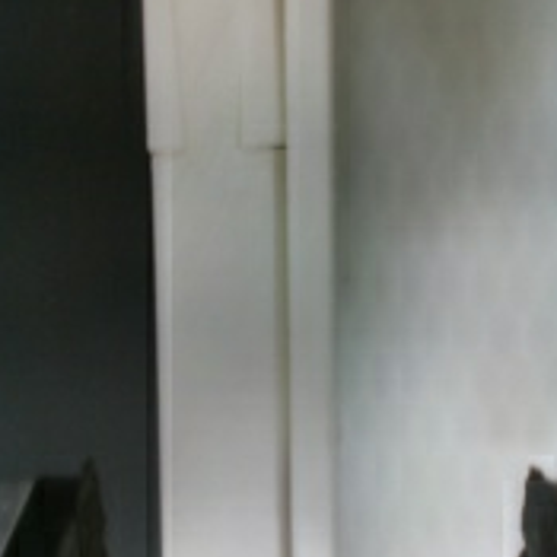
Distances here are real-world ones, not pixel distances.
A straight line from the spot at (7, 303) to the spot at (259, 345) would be 7 cm long.
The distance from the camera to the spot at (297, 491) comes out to 8 cm.
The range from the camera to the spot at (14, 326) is 12 cm.
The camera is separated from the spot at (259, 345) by 8 cm.
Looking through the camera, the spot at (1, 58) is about 12 cm away.
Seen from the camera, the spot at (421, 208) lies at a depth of 10 cm.
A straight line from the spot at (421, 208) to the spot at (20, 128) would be 9 cm long.
